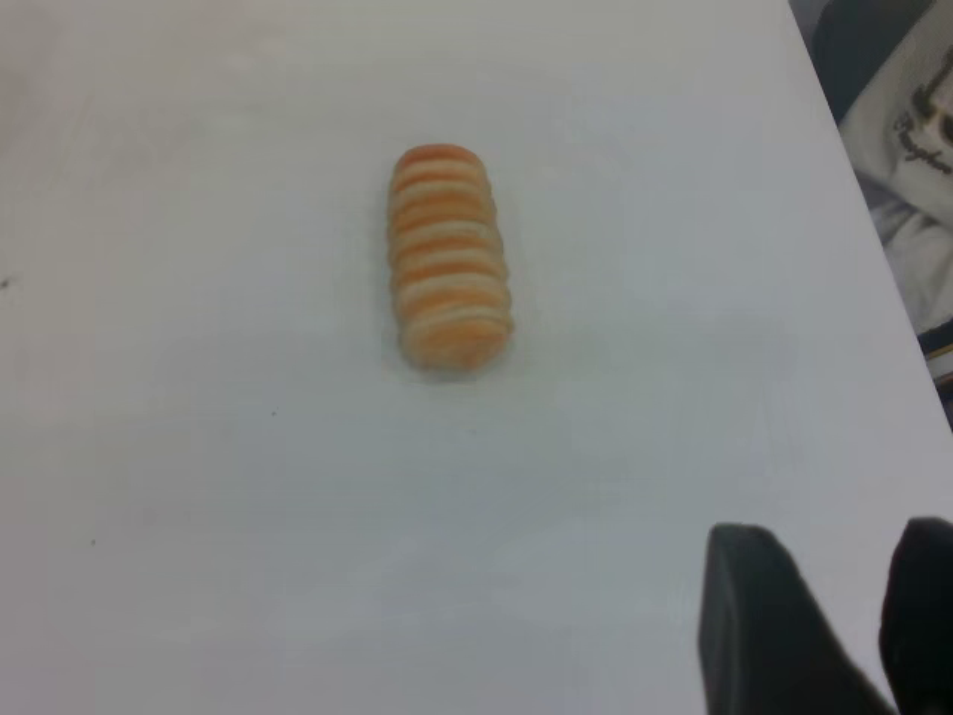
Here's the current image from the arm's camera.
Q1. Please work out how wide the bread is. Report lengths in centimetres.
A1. I'd estimate 6.1 cm.

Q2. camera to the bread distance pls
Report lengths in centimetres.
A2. Its depth is about 47.3 cm.

